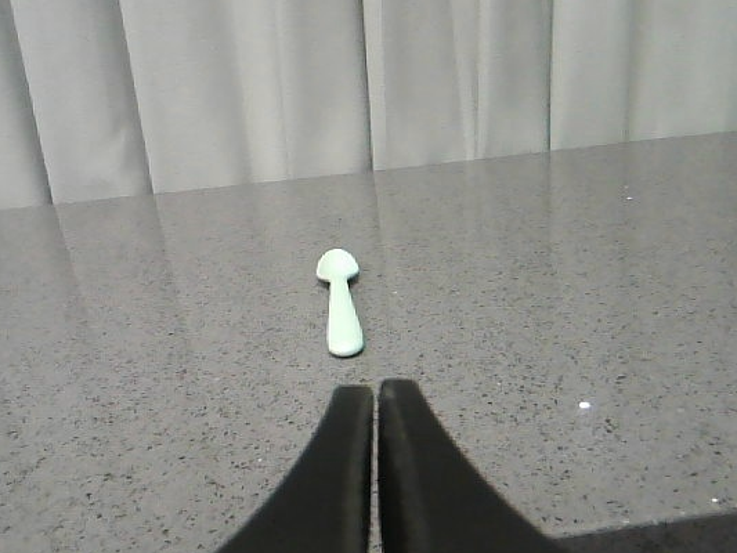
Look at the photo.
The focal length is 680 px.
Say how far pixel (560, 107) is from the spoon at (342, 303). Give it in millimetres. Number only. 526
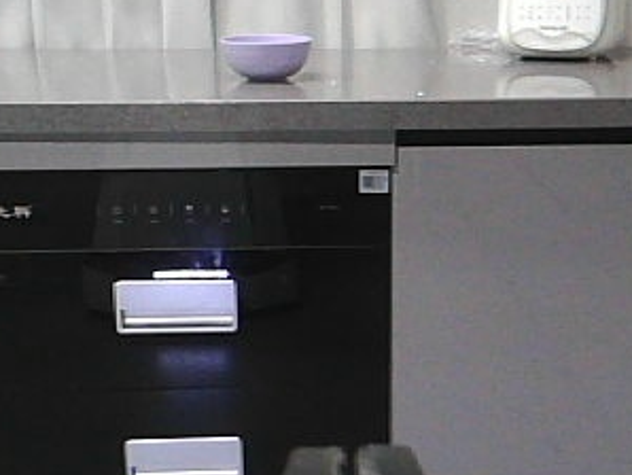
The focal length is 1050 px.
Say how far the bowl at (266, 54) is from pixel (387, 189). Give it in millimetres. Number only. 262
